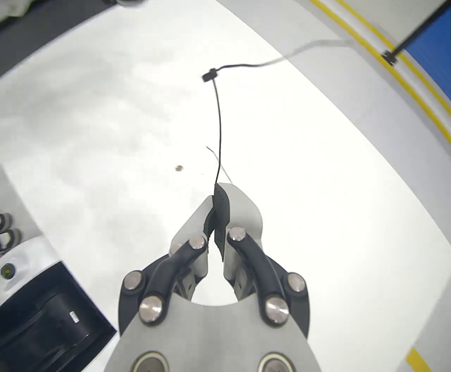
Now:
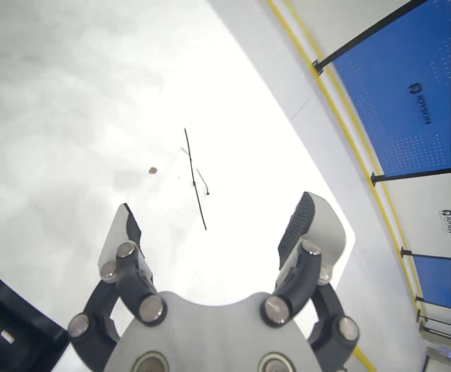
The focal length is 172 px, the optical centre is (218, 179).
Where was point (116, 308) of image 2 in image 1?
hidden
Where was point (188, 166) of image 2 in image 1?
[214, 163]
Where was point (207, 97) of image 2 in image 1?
[234, 100]
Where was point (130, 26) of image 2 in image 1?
[167, 55]
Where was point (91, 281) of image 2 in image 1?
[121, 262]
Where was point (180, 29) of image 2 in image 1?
[209, 48]
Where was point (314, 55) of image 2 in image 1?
[382, 47]
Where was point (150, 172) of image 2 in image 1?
[176, 169]
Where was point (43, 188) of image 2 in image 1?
[97, 182]
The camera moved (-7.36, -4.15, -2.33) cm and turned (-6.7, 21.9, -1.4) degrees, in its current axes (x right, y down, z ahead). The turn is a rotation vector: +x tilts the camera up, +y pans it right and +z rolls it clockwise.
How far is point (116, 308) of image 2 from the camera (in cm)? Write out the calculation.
Same point in image 1: hidden, so can't triangulate
Depth ~ 23.6 cm
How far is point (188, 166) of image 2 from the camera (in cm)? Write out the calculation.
Same point in image 1: (214, 163)
Lens distortion: small
Corrected for the turn = (214, 163) rotated by (6.7, -21.9, 1.4) degrees = (144, 139)
Disparity in x = 144 - 188 = -44 px
Pixels from centre = 144 - 218 = -74 px
Depth = (focal length * move right - pixels from centre * move ahead) / disparity = (172 * (-7.36) - (-74) * (-2.33)) / (-44) = (-1265.92 - 172.42) / (-44) = -1438.34 / (-44) = 32.7 cm
